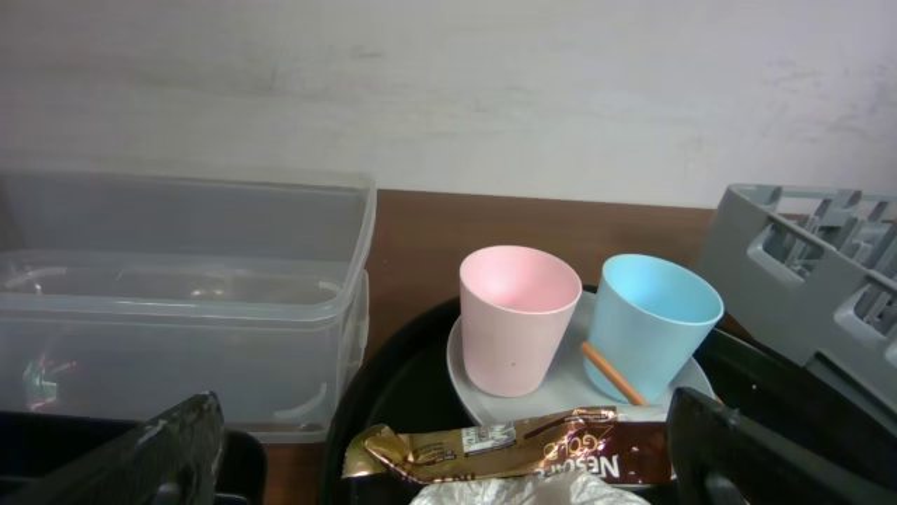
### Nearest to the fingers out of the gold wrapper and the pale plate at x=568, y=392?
The gold wrapper is the closer one.

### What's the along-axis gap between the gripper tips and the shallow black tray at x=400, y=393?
0.167 metres more.

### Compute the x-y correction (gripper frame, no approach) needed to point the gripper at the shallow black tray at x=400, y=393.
Go 0.034 metres left and 0.151 metres down.

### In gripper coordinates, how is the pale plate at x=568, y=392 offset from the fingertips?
Shift 0.086 metres right, 0.161 metres down and 0.180 metres forward.

